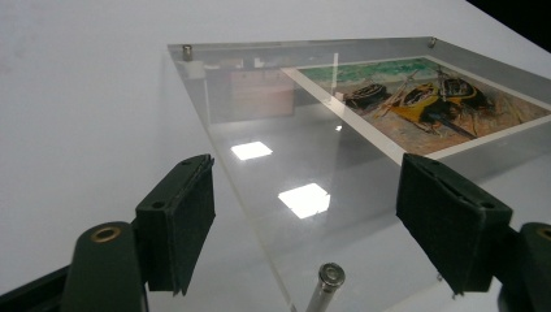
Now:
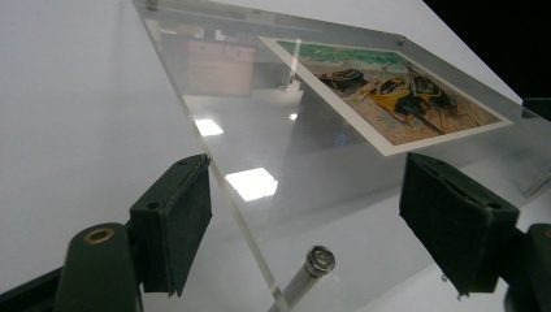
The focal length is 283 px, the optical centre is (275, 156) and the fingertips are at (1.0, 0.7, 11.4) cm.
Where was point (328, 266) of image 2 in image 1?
[338, 280]
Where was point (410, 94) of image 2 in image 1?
[438, 100]
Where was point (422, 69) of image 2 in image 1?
[455, 70]
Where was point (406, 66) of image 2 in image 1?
[435, 71]
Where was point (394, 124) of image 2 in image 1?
[418, 135]
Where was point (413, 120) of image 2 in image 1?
[440, 127]
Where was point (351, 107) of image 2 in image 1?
[371, 124]
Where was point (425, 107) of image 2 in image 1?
[455, 111]
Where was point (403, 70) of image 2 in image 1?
[432, 75]
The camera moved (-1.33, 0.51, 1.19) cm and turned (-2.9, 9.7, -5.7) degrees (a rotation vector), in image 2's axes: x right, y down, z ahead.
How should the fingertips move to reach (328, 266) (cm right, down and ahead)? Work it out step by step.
Same point in image 1: (338, 280)
Lens distortion: small
With the camera's turn undone = (338, 280) rotated by (2.9, -9.7, 5.7) degrees = (277, 264)
Disparity in x = 277 - 328 = -51 px
Pixels from centre = 277 - 275 = 2 px
Depth = (focal length * move right - pixels from centre * move ahead) / disparity = (283 * (-1.33) - 2 * 1.19) / (-51) = (-376.39 - 2.38) / (-51) = -378.77 / (-51) = 7.4 cm
Right of the camera = (x - centre x) * depth / focal length = (328 - 275) * 7.4 / 283 = 1.4 cm
Down from the camera = (y - centre y) * depth / focal length = (266 - 156) * 7.4 / 283 = 2.9 cm
Offset = (right, down, depth) - fingertips = (1.4, 2.9, 7.4) - (1.0, 0.7, 11.4) = (0.4, 2.2, -4.0) cm
Would closing now pinch that exact spot? maybe
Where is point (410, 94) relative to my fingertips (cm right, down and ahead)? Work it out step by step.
Same point in image 1: (438, 100)
Lens distortion: small
With the camera's turn undone = (438, 100) rotated by (2.9, -9.7, 5.7) degrees = (386, 103)
Disparity in x = 386 - 410 = -24 px
Pixels from centre = 386 - 275 = 111 px
Depth = (focal length * move right - pixels from centre * move ahead) / disparity = (283 * (-1.33) - 111 * 1.19) / (-24) = (-376.39 - 132.09) / (-24) = -508.48 / (-24) = 21.2 cm
Right of the camera = (x - centre x) * depth / focal length = (410 - 275) * 21.2 / 283 = 10.1 cm
Down from the camera = (y - centre y) * depth / focal length = (94 - 156) * 21.2 / 283 = -4.6 cm
Offset = (right, down, depth) - fingertips = (10.1, -4.6, 21.2) - (1.0, 0.7, 11.4) = (9.1, -5.3, 9.8) cm
Would closing now pinch that exact spot? no
